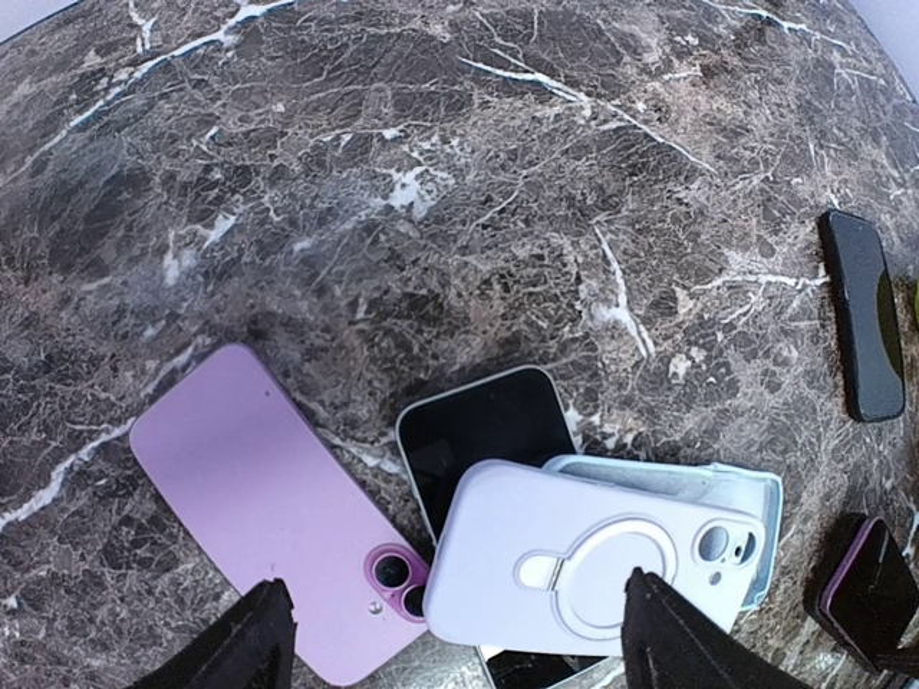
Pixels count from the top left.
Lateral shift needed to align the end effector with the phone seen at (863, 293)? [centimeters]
right by 28.4 cm
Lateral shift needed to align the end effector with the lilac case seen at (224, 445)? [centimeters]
left by 9.4 cm
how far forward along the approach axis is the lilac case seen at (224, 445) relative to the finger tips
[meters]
0.089 m
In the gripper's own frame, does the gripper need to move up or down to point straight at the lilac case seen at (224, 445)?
down
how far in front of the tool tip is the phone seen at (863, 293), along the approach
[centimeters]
18.7 cm
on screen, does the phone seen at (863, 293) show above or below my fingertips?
above
